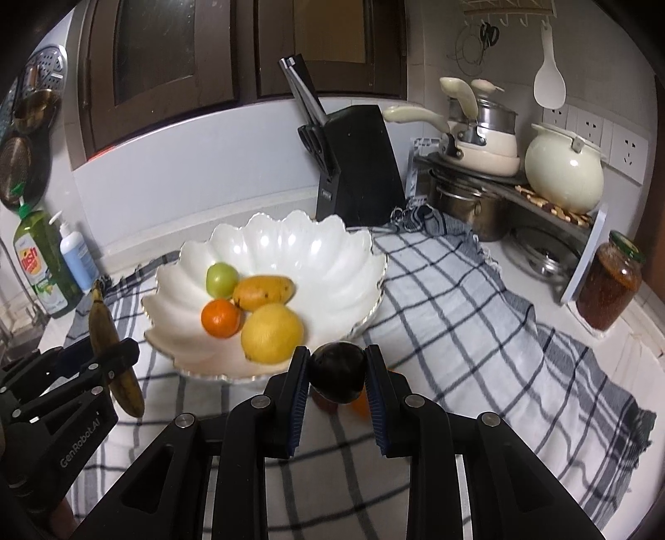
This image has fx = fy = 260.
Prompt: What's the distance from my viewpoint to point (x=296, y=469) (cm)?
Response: 16.8 centimeters.

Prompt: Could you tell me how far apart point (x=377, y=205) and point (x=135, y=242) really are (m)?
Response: Around 0.498 meters, point to point.

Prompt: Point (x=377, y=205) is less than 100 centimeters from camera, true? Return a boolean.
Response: True

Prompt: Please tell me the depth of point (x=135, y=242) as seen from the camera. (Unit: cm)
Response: Estimated at 40.7 centimeters.

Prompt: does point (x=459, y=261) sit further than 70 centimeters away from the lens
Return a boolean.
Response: False

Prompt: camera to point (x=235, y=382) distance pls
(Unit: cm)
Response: 16.7 centimeters.

